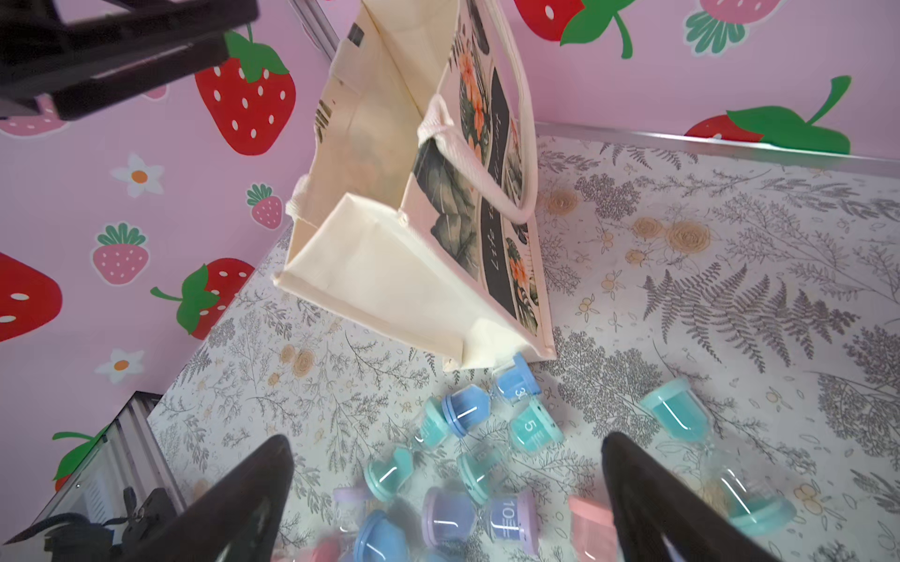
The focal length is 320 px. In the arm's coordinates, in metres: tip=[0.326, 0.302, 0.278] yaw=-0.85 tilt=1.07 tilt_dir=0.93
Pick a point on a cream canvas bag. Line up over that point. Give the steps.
Cream canvas bag: pixel (438, 133)
Going straight down, the gripper lands at: (542, 482)
Error right in the image ~ -0.005 m
Error up in the image ~ 0.147 m
Image right, in the arm's axes = (cos(yaw), sin(yaw)) = (cos(-0.85), sin(-0.85)) = (0.660, -0.751)
Image up, in the arm's axes = (-sin(yaw), cos(yaw)) = (0.751, 0.660)
Move = error right * image right + error up * image up = -0.005 * (0.660, -0.751) + 0.147 * (0.751, 0.660) = (0.107, 0.101) m
Goal = tip + move = (0.326, 0.302) + (0.107, 0.101) = (0.433, 0.403) m
Distance to move = sqrt(0.107**2 + 0.101**2) = 0.147 m
Lined up to begin with (within 0.02 m)? 0.147 >= 0.02, so no
